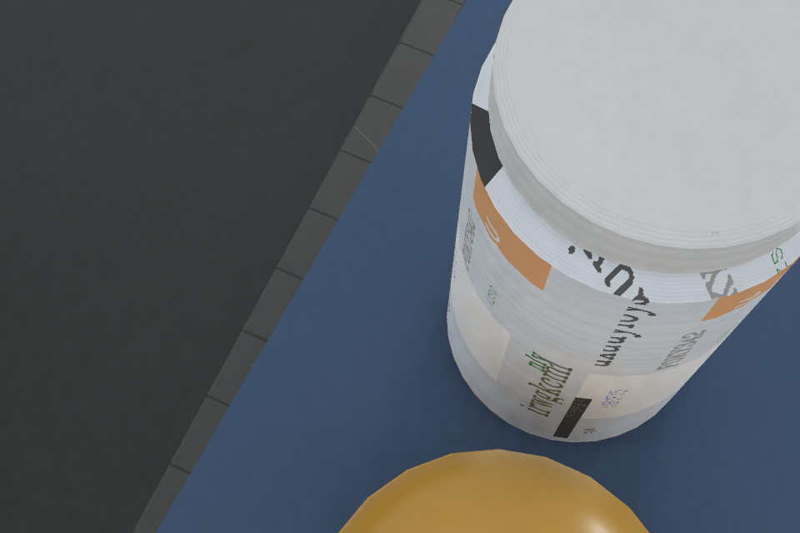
[request] Compute the depth of pixel [267, 144] in camera coordinates.
[reply] 1.404 m
[request] Pixel [766, 231] further away than pixel [740, 502]? Reply YES or NO.
[reply] NO
[request] Say the depth of pixel [452, 43].
[reply] 0.343 m
[request] Is pixel [757, 321] less than 0.6 m from the camera? Reply YES or NO.
[reply] YES
[request] If I'm looking through this camera, how far away is pixel [362, 79]?
[reply] 1.438 m
[request] How far away does pixel [613, 122] sit from the point where this was shot?
[reply] 0.178 m
